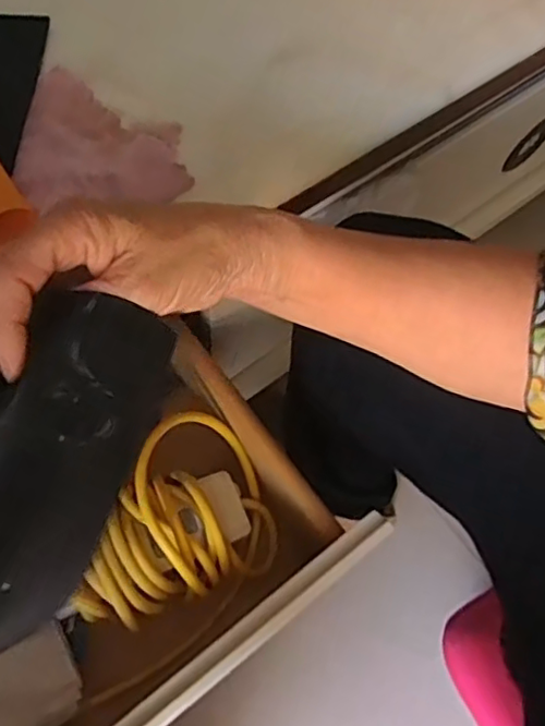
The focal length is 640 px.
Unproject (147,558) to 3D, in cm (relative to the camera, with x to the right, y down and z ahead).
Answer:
(-9.3, 13.4, 47.8)

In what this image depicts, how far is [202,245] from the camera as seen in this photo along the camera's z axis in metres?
0.271

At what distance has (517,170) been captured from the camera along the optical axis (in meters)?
0.801

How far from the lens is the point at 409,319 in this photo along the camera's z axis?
12.91 inches

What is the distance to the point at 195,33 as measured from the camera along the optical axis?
49.1cm

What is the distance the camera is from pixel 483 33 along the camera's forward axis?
1.614ft

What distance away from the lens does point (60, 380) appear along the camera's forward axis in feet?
0.811

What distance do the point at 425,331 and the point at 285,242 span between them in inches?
3.52

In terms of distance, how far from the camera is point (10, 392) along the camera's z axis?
23.7 centimetres

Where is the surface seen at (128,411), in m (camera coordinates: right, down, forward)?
(-0.128, 0.035, 0.557)

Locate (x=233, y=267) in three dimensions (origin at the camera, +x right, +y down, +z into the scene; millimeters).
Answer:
(-19, -46, 286)

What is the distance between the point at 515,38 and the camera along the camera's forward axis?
1.659 feet

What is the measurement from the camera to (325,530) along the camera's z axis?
0.481 m
